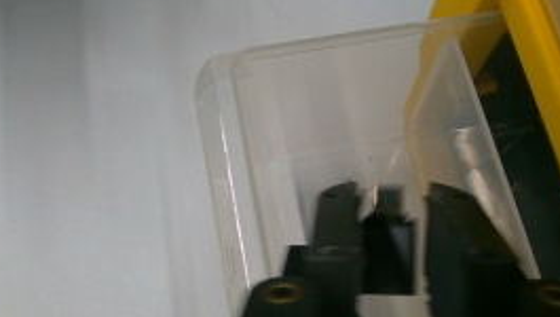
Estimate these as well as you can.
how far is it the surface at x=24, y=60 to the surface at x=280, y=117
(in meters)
About 0.171 m.

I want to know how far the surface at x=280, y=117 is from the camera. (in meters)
About 0.162 m.

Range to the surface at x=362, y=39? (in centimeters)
About 13.6 cm.

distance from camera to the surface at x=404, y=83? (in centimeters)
About 15.8 cm.

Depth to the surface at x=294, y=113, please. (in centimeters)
About 16.2 cm.

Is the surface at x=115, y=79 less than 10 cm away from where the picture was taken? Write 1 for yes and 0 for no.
0

